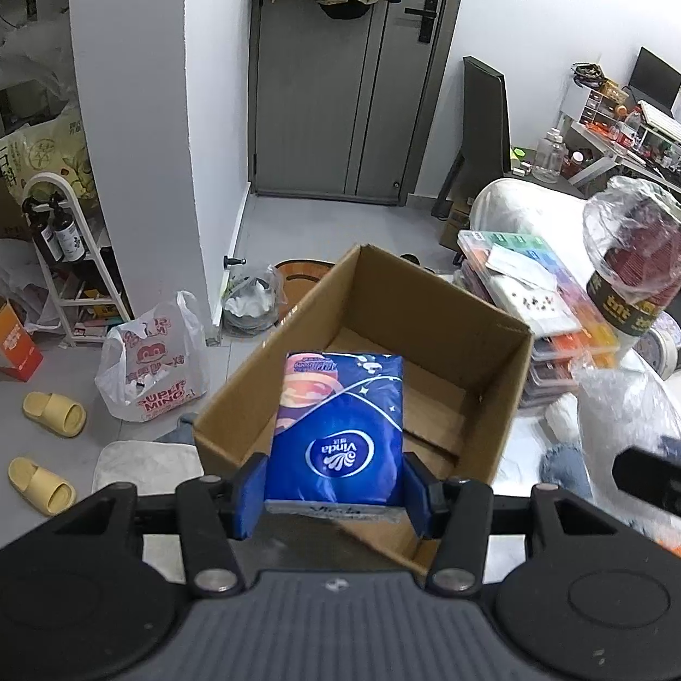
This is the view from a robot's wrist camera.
**Question:** Would a 2 centimetres slot accommodate the blue tissue pack at (338, 434) widthwise?
(1) No (2) Yes
**Answer:** (1)

**Question:** At what distance from the camera does the white shopping bag at (153, 358) appear?
(1) 98.2 centimetres (2) 191.5 centimetres
**Answer:** (1)

**Question:** What's the spatial distance between the white shopping bag at (153, 358) and the cardboard box at (459, 215)?
(1) 130.4 centimetres (2) 240.9 centimetres (3) 70.6 centimetres (4) 444.9 centimetres
**Answer:** (1)

**Question:** The blue tissue pack at (338, 434) is how far from the camera?
(1) 14.8 centimetres (2) 25.7 centimetres (3) 4.9 centimetres (4) 8.5 centimetres
**Answer:** (1)

**Question:** camera to the cardboard box at (459, 215) distance pls
(1) 79.3 centimetres (2) 156.6 centimetres
**Answer:** (2)

